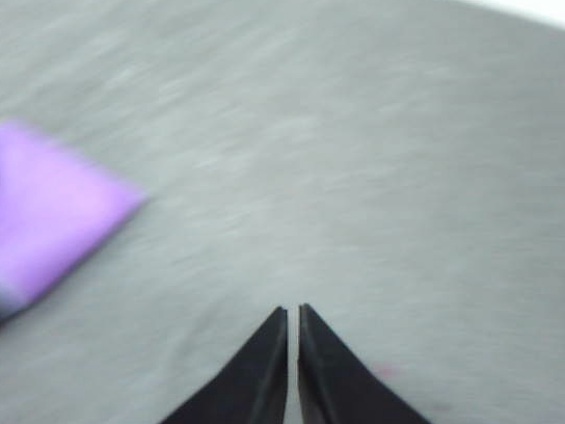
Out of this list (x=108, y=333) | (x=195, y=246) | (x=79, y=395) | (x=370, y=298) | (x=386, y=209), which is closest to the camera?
(x=79, y=395)

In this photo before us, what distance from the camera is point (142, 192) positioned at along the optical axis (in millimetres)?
380

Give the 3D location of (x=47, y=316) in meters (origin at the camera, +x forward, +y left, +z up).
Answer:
(0.306, 0.150, -0.067)

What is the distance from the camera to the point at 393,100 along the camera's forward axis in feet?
1.59

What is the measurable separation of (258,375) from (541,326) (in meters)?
0.30

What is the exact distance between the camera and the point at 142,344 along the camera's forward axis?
0.30 meters

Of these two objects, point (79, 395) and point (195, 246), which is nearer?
point (79, 395)

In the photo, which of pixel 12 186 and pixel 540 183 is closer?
pixel 12 186

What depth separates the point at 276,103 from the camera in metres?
0.47

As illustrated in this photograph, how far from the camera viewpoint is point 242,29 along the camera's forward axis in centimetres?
56.2

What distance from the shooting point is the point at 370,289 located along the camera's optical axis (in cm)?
33.2

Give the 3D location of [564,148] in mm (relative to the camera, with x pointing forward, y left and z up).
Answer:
(447, -271, 61)

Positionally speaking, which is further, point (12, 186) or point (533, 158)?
point (533, 158)

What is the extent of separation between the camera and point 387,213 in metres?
0.38

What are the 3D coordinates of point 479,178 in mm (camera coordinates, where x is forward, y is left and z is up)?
(413, -174, 30)

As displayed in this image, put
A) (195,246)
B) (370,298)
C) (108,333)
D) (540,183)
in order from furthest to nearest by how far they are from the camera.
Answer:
1. (540,183)
2. (195,246)
3. (370,298)
4. (108,333)

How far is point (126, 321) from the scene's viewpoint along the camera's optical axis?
0.31m

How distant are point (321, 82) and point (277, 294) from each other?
265mm

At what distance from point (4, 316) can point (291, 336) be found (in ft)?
0.84

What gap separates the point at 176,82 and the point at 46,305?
0.26m

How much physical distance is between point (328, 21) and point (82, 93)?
306 millimetres

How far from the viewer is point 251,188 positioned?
1.280 feet
